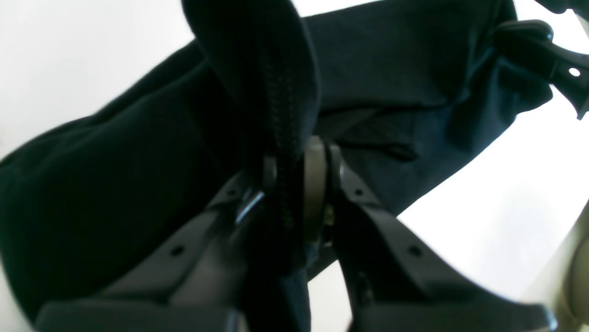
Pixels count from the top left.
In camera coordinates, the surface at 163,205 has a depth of 6.3 inches.
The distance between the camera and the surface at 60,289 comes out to 5.8 inches.
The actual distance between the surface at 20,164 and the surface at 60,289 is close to 3.2 inches.
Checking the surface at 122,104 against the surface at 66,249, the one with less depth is the surface at 66,249.
